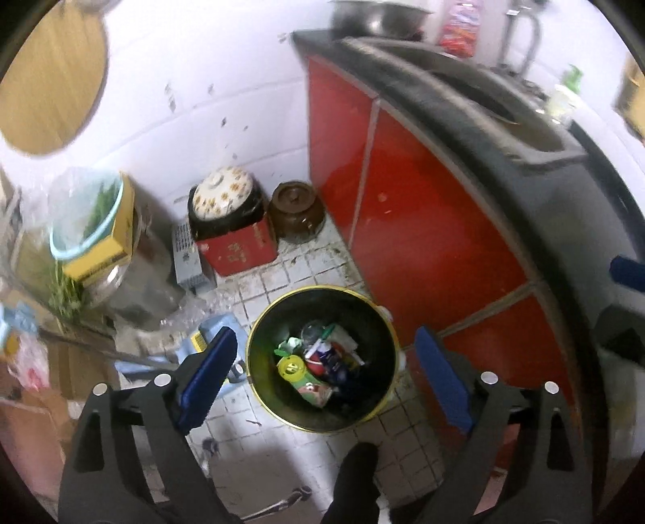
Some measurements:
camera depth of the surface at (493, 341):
30.9 centimeters
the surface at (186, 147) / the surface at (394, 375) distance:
86.4 centimeters
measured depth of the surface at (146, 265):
67.2 centimeters
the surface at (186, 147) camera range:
67.5 centimeters
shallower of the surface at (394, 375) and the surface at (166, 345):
the surface at (394, 375)
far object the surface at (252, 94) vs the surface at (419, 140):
the surface at (252, 94)
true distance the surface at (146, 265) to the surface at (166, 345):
36.3 centimeters
